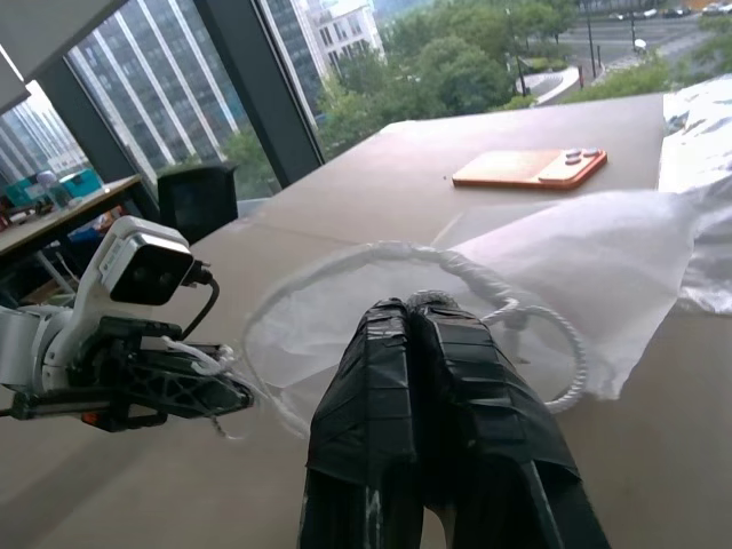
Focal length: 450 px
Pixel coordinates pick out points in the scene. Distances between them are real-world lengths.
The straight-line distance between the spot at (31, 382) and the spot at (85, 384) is 34 mm.
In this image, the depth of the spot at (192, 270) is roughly 304 mm.
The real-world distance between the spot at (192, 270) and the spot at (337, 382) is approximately 259 mm.
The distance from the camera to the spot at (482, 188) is 476 mm.
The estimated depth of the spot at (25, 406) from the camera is 243 mm.
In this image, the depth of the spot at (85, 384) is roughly 251 mm.
